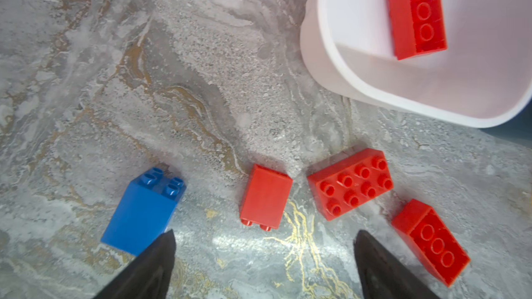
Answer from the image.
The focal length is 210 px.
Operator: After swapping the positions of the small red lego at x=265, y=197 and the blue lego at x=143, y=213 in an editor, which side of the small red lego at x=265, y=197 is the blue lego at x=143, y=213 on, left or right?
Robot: right
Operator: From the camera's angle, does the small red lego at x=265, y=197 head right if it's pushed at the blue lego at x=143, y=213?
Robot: no
